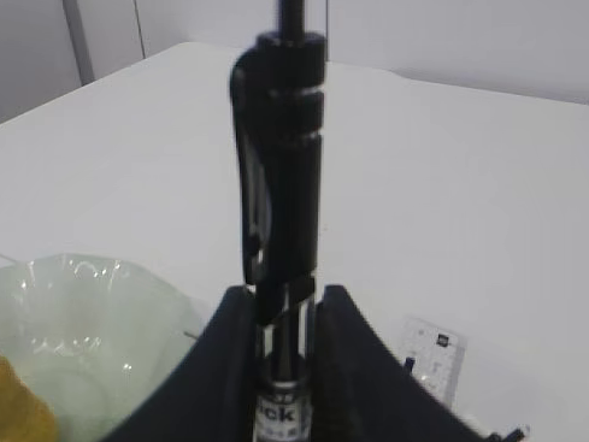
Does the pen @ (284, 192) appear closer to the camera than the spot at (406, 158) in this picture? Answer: Yes.
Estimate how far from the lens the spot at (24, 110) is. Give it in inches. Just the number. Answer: 44.4
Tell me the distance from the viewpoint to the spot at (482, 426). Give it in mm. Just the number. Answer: 387
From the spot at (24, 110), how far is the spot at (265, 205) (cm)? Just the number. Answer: 117.1
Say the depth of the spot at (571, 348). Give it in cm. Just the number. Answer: 43.5
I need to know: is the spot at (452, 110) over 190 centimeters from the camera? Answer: No.
